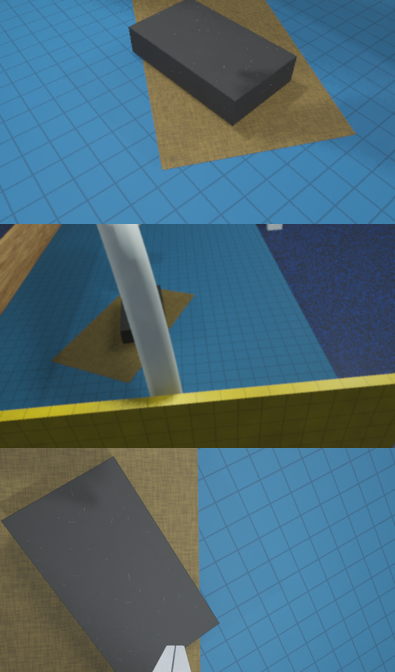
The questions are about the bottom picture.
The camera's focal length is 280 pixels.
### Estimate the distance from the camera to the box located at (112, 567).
30.3 centimeters

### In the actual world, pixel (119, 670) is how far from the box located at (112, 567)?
11.5 centimeters

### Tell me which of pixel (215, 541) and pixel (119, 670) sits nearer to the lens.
pixel (119, 670)

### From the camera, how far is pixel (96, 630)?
30.5 centimeters

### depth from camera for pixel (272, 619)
40.5 centimeters

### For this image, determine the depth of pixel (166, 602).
31.9 centimeters

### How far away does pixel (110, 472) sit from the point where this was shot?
29.3 centimeters

